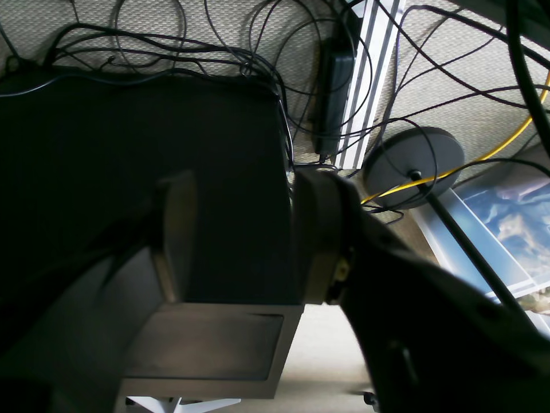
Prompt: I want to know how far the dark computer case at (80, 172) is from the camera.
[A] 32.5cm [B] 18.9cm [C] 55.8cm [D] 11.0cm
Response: A

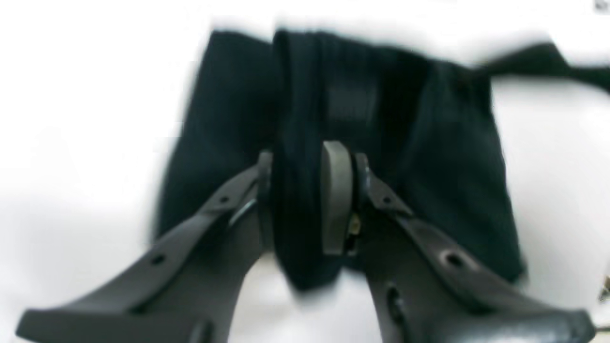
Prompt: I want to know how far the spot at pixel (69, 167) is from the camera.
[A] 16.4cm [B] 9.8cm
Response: A

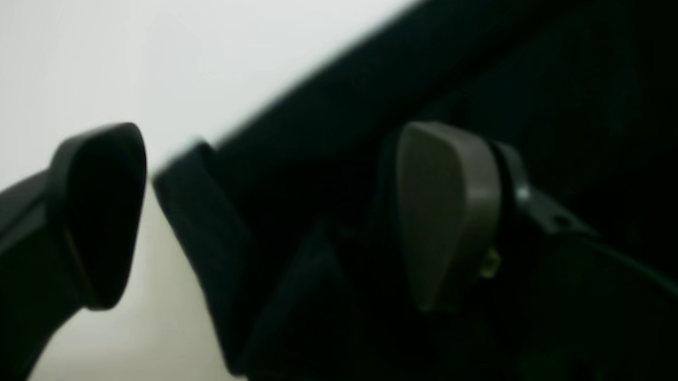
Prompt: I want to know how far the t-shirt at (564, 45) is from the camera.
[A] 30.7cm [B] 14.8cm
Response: B

